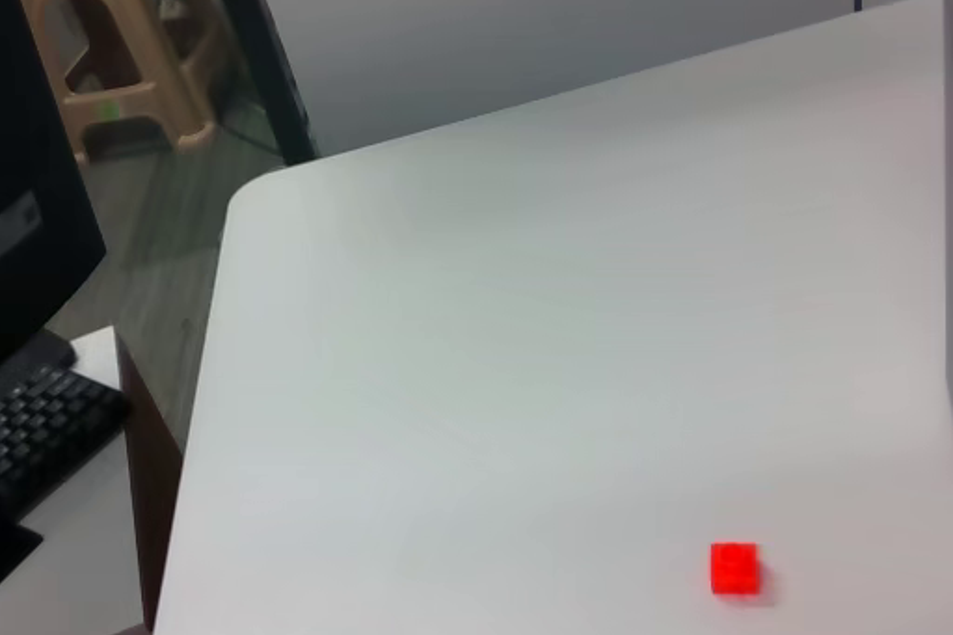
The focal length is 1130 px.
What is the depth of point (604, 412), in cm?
48.0
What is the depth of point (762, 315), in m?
0.494
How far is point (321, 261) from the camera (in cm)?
63.3
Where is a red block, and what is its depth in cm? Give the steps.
Position in the image: (734, 570)
Edges: (736, 542), (736, 596)
Span in the image = 596 - 542 = 54 px
Actual span ≈ 1.9 cm
Distance = focal length * actual span / span in the image = 1130 * 1.9 / 54 = 39.8 cm
